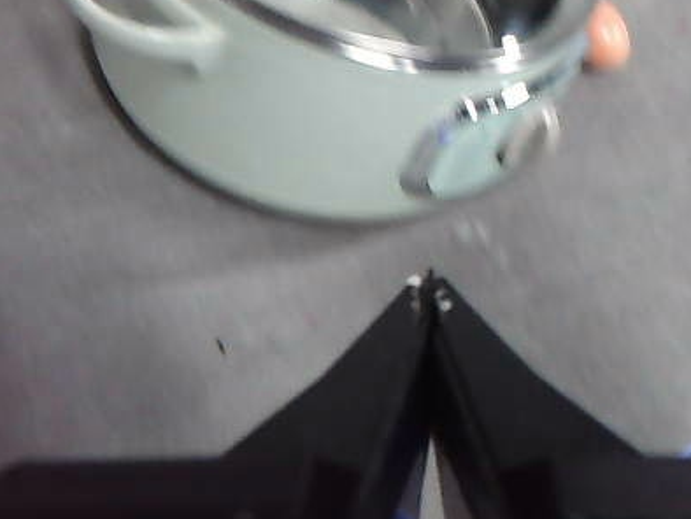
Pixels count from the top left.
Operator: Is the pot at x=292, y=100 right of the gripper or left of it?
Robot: left
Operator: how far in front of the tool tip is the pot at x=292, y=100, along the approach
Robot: 0.195m
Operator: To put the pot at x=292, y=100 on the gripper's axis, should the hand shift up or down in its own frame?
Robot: down
